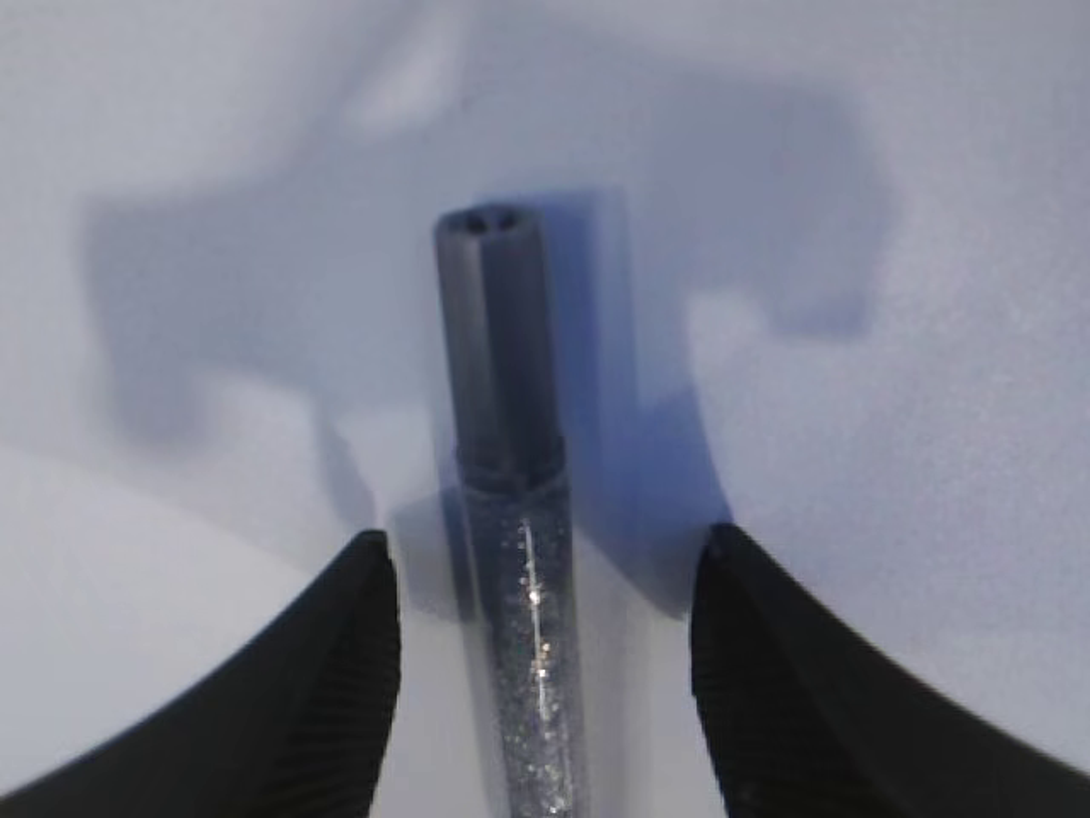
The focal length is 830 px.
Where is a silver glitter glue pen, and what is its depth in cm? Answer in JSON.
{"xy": [489, 247], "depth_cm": 8.9}
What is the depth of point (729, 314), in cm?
10.3
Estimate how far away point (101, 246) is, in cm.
10.3
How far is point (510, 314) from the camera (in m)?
0.093
